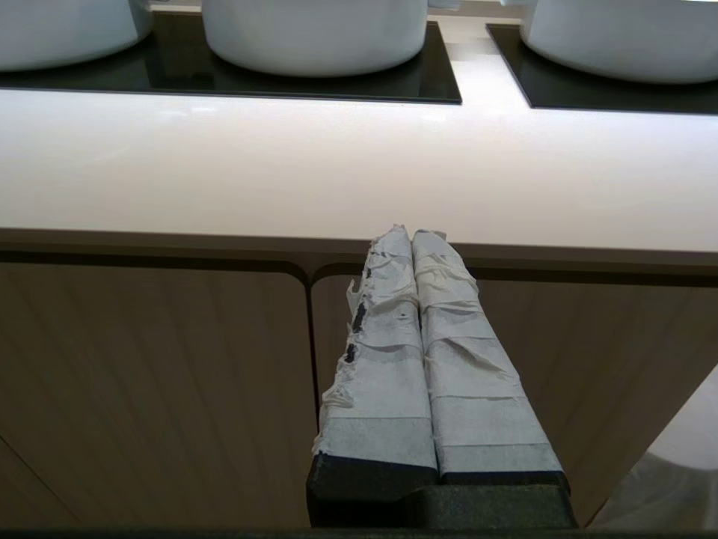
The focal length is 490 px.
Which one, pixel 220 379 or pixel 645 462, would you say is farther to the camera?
pixel 645 462

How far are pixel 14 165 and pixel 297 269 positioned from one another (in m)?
0.294

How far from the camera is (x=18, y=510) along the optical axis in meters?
0.758

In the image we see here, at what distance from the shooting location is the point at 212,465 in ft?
2.057

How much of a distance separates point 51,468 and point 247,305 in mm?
450

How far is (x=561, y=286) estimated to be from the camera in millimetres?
405

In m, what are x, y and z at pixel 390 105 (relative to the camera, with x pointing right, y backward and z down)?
(0.037, -0.579, -0.195)

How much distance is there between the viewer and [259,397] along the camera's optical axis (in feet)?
1.708

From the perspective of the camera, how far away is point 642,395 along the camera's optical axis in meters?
0.508

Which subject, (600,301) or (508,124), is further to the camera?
(508,124)

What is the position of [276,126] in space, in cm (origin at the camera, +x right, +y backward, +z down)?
(-9.0, -53.1, -15.5)

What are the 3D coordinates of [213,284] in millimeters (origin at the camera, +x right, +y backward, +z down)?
(-123, -415, 13)

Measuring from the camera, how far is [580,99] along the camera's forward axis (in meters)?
0.604

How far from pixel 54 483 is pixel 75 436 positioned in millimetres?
159

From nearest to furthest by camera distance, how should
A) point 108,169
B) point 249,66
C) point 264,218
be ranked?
1. point 264,218
2. point 108,169
3. point 249,66

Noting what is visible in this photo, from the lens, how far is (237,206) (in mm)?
414

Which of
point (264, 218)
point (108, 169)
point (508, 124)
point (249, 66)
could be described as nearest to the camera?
point (264, 218)

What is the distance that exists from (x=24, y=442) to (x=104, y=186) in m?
0.384

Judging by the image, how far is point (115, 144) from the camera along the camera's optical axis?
0.495m

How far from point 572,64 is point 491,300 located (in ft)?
1.423

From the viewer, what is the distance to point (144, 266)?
0.406 metres

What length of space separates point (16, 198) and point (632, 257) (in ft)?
1.697

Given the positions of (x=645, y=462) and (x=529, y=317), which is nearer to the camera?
(x=529, y=317)
